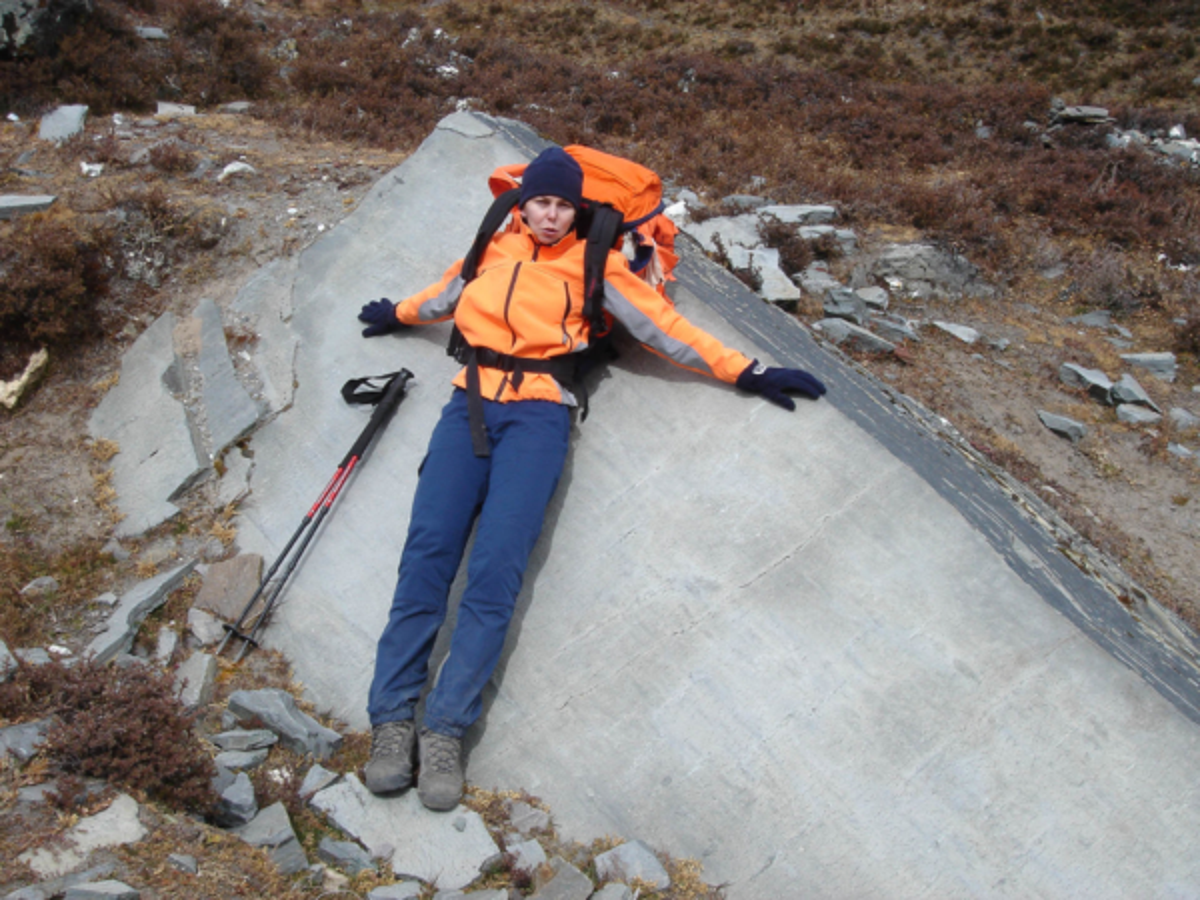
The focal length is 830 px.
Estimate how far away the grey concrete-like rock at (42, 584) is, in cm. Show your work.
Edges: (20, 592), (57, 580)
Physical size ≈ 20.7 cm
Size in pixels = √((57 - 20)² + (592 - 580)²) = 39 px
Depth = focal length × physical size / size in pixels = 830 × 20.7 / 39 = 440.5 cm
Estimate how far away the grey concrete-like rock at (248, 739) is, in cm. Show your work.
Edges: (209, 739), (278, 739)
Physical size ≈ 30.1 cm
Size in pixels = 278 - 209 = 69 px
Depth = focal length × physical size / size in pixels = 830 × 30.1 / 69 = 362.1 cm
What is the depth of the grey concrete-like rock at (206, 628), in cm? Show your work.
Edges: (204, 610), (204, 645)
Physical size ≈ 18.0 cm
Size in pixels = 645 - 610 = 35 px
Depth = focal length × physical size / size in pixels = 830 × 18.0 / 35 = 426.9 cm
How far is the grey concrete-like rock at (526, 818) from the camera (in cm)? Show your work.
Edges: (508, 818), (550, 818)
Physical size ≈ 17.8 cm
Size in pixels = 550 - 508 = 42 px
Depth = focal length × physical size / size in pixels = 830 × 17.8 / 42 = 351.8 cm
